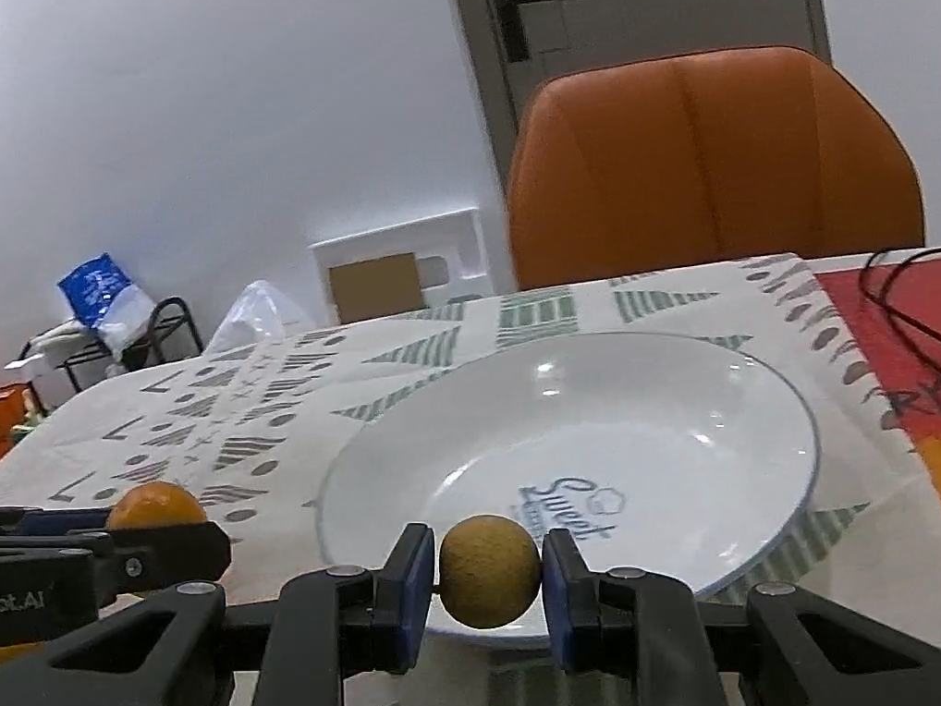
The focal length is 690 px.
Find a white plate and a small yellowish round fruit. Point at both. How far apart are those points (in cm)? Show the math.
White plate: at (669, 452), depth ≈ 30.7 cm
Small yellowish round fruit: at (490, 560), depth ≈ 12.5 cm
Offset across the image ≈ 8.1 cm
Depth offset = 30.7 - 12.5 = 18.2 cm
Total distance = √(offset across the image² + depth offset²) = √(8.1² + 18.2²) = 19.9 cm
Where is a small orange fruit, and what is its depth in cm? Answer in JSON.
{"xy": [146, 506], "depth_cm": 19.3}
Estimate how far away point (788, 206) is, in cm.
71.8
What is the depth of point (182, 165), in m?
1.73
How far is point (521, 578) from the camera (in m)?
0.12
